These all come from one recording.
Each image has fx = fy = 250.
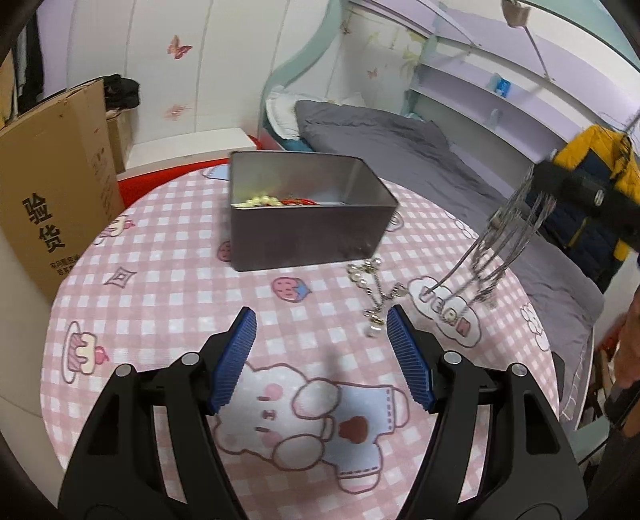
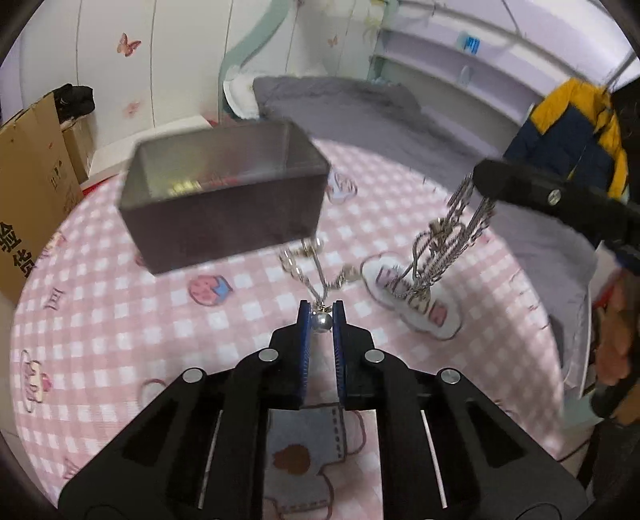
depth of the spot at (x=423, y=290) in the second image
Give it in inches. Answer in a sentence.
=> The z-distance from the camera to the spot at (x=423, y=290) in the second image is 7.4 inches.
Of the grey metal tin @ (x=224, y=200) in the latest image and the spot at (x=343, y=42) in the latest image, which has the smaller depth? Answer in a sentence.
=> When the grey metal tin @ (x=224, y=200) in the latest image and the spot at (x=343, y=42) in the latest image are compared by distance to the camera, the closer is the grey metal tin @ (x=224, y=200) in the latest image.
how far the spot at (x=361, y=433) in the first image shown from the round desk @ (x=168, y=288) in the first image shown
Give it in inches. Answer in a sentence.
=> The distance separating the spot at (x=361, y=433) in the first image shown and the round desk @ (x=168, y=288) in the first image shown is roughly 7.1 inches.
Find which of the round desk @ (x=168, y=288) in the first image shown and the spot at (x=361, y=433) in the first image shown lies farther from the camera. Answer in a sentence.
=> Of the round desk @ (x=168, y=288) in the first image shown and the spot at (x=361, y=433) in the first image shown, the camera is farther from the round desk @ (x=168, y=288) in the first image shown.
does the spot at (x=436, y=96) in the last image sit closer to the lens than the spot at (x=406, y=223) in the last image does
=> nope
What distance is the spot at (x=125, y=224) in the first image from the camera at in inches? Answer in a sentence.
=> From where the picture was taken, the spot at (x=125, y=224) in the first image is about 8.0 inches away.
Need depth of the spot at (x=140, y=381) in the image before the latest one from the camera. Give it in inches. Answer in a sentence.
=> The camera sees the spot at (x=140, y=381) in the image before the latest one at a depth of 2.3 inches.
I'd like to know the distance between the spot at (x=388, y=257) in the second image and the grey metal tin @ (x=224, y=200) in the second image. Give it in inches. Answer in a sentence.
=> As the crow flies, the spot at (x=388, y=257) in the second image to the grey metal tin @ (x=224, y=200) in the second image is 5.5 inches.
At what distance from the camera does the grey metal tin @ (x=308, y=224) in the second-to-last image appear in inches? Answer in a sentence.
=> From where the picture was taken, the grey metal tin @ (x=308, y=224) in the second-to-last image is about 7.4 inches away.
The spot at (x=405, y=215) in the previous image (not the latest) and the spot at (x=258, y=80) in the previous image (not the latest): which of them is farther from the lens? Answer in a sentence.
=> Looking at the spot at (x=405, y=215) in the previous image (not the latest) and the spot at (x=258, y=80) in the previous image (not the latest), the one further back is the spot at (x=258, y=80) in the previous image (not the latest).
